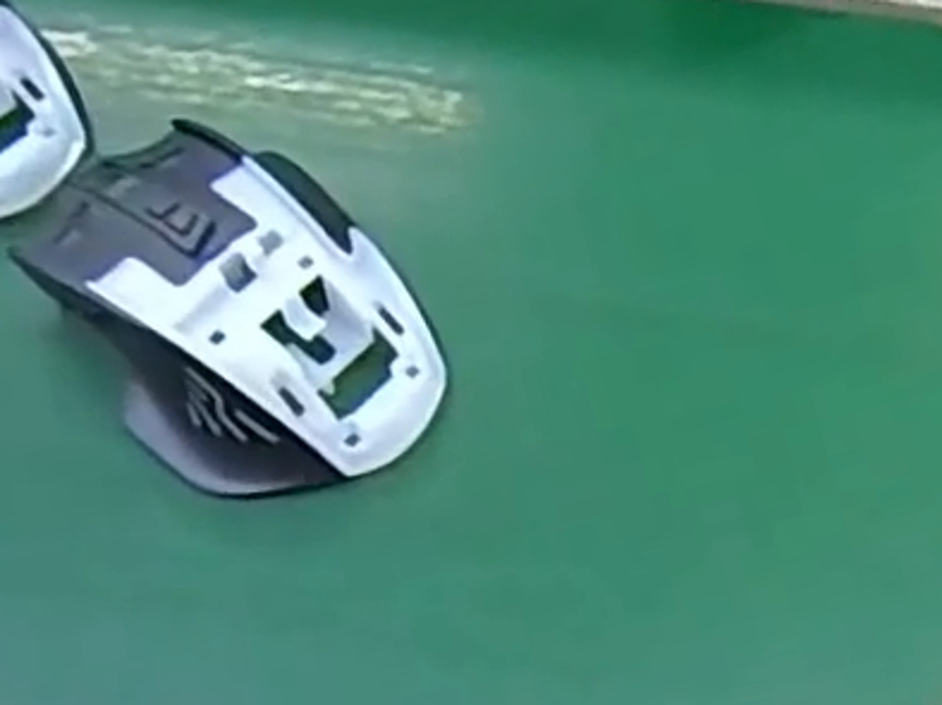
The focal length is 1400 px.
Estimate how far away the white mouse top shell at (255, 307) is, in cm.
35.3
